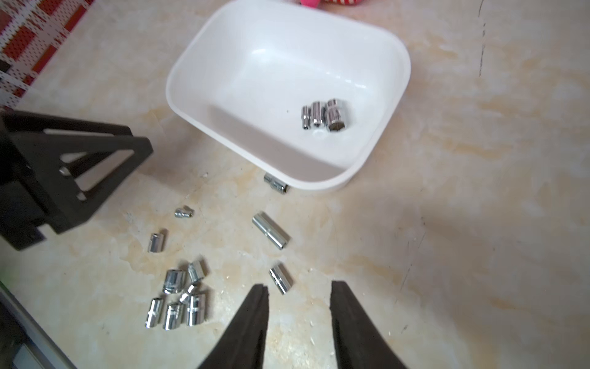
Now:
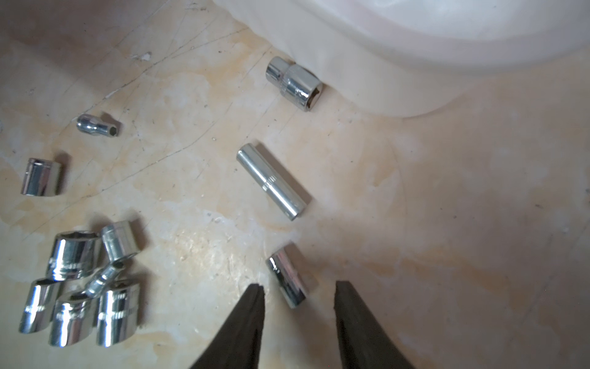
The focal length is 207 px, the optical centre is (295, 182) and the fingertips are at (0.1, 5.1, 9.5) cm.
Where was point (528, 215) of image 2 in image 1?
[396, 233]
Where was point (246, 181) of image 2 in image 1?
[257, 232]
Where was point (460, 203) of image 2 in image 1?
[362, 231]
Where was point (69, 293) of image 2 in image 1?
[170, 302]
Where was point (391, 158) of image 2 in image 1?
[327, 212]
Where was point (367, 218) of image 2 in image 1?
[318, 244]
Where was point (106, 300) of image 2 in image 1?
[190, 301]
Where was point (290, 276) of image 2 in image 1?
[281, 279]
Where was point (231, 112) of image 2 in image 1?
[248, 198]
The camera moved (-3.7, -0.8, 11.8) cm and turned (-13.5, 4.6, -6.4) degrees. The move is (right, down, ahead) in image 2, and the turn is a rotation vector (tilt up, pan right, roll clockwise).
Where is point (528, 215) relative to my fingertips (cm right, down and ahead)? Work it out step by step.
Match in image 1: (396, 233)
Lens distortion: small
Corrected for the turn = (396, 233) rotated by (13.5, -4.6, 6.4) degrees = (370, 192)
Parallax in x = 370 - 528 = -158 px
Pixels from centre = 370 - 295 = 75 px
Depth = (focal length * move right - pixels from centre * move ahead) / parallax = (207 * (-3.7) - 75 * 11.8) / (-158) = (-765.9 - 885) / (-158) = -1650.9 / (-158) = 10.4 cm
Right of the camera = (x - centre x) * depth / focal length = (528 - 295) * 10.4 / 207 = 11.7 cm
Down from the camera = (y - centre y) * depth / focal length = (215 - 182) * 10.4 / 207 = 1.7 cm
From the fingertips = (right, down, depth) - fingertips = (11.7, 1.7, 10.4) - (0.1, 5.1, 9.5) = (11.6, -3.4, 0.9) cm
Between the fingers? no
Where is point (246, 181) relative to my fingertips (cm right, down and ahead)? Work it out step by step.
Match in image 1: (257, 232)
Lens distortion: small
Corrected for the turn = (257, 232) rotated by (13.5, -4.6, 6.4) degrees = (238, 177)
Parallax in x = 238 - 246 = -8 px, too small to triangulate
Estimated depth: about 12.2 cm
Right of the camera = (x - centre x) * depth / focal length = (246 - 295) * 12.2 / 207 = -2.9 cm
Down from the camera = (y - centre y) * depth / focal length = (181 - 182) * 12.2 / 207 = -0.1 cm
From the fingertips = (right, down, depth) - fingertips = (-2.9, -0.1, 12.2) - (0.1, 5.1, 9.5) = (-3.0, -5.2, 2.7) cm
Between the fingers? no
